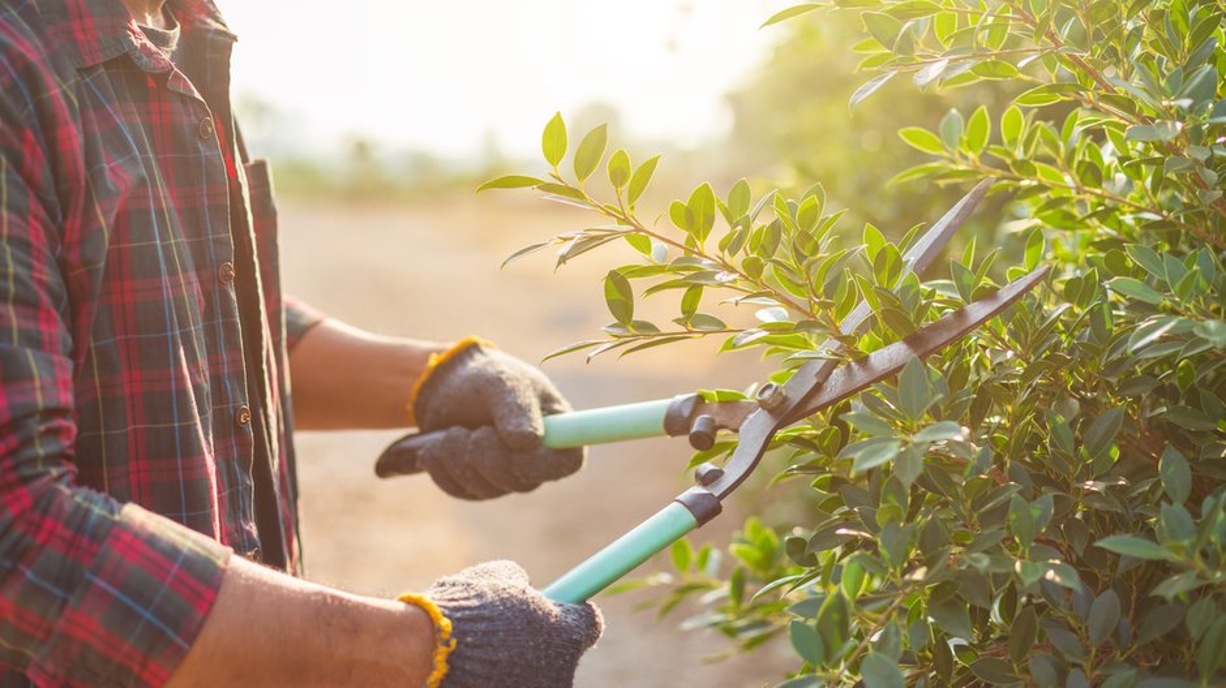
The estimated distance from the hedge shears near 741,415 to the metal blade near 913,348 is 0.2m.
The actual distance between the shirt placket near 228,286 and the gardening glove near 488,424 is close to 0.3m.
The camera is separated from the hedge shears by 1.2m.
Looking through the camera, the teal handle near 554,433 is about 1.4m away.
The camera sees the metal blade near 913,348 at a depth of 1.1m.
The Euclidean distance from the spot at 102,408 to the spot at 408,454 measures 0.4m.
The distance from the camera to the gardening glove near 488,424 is 1.5m.
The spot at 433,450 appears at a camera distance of 1.4m.
